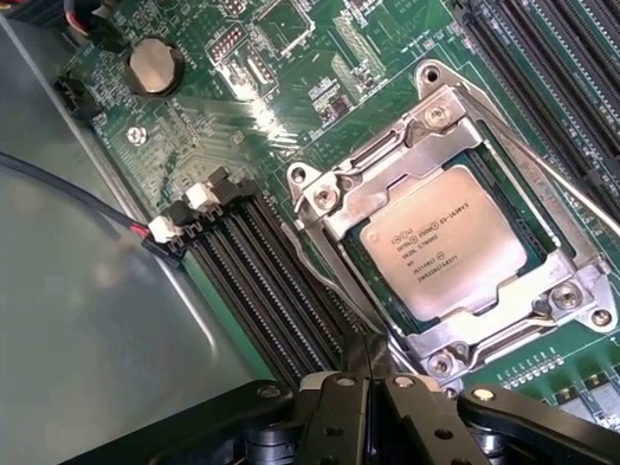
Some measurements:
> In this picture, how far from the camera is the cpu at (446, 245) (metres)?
Approx. 0.148 metres
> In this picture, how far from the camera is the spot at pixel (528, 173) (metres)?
Approx. 0.140 metres
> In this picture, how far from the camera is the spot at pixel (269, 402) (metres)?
Approx. 0.097 metres
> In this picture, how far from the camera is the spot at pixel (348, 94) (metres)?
Approx. 0.158 metres
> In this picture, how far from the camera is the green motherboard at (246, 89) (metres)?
Approx. 0.169 metres
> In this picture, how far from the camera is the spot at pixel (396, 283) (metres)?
Approx. 0.155 metres
